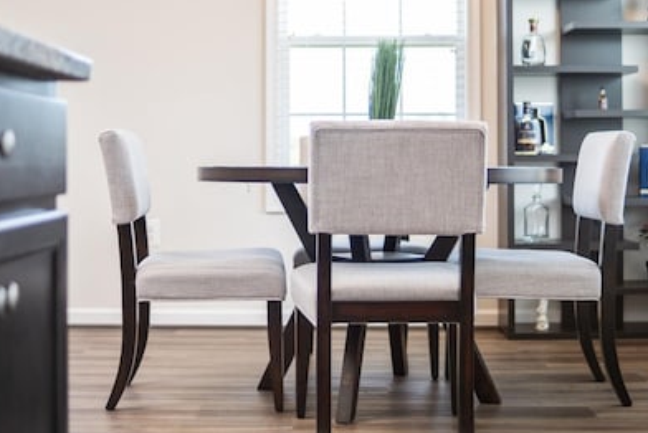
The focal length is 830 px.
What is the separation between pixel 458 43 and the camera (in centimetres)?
417

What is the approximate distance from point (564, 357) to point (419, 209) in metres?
1.68

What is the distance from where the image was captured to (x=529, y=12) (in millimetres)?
4129

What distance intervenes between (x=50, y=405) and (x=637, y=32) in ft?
12.2

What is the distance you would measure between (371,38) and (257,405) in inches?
82.2

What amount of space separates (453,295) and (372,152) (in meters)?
0.44

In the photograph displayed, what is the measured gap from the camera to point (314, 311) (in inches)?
90.0

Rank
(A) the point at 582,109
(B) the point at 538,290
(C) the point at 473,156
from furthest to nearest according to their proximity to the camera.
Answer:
(A) the point at 582,109 → (B) the point at 538,290 → (C) the point at 473,156

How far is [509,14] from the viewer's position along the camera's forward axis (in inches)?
153

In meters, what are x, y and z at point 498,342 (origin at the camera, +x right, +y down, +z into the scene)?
(0.81, 0.58, 3.89)

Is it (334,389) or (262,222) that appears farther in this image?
(262,222)

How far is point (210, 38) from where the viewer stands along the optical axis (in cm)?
415

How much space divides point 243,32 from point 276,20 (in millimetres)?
177

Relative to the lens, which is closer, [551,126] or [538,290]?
[538,290]

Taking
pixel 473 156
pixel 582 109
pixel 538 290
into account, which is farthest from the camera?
pixel 582 109

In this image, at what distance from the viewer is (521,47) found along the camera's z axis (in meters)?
4.09

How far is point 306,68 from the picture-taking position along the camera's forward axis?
4196 mm

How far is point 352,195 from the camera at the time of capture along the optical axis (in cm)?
220

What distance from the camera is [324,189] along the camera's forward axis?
2197 millimetres

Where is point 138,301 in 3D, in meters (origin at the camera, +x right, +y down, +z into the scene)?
(-0.62, 0.28, 2.81)

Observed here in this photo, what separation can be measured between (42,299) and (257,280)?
165 cm

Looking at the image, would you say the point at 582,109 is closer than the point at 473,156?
No

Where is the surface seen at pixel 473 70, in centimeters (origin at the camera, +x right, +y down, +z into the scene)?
(76, -74, 416)
